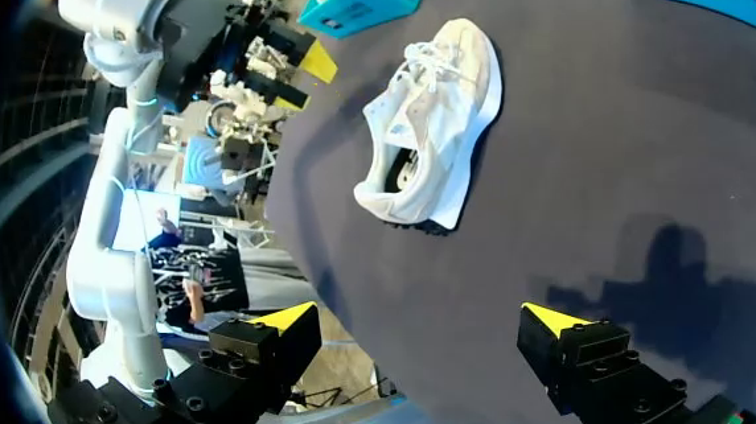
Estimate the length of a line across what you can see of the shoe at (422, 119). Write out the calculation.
Physical size ≈ 13.1 cm
Edges: (372, 100), (478, 140)
Size in pixels = √((478 - 372)² + (140 - 100)²) = 113 px
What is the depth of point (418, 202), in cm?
28.5
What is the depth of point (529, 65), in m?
0.29
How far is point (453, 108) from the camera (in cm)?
28.7
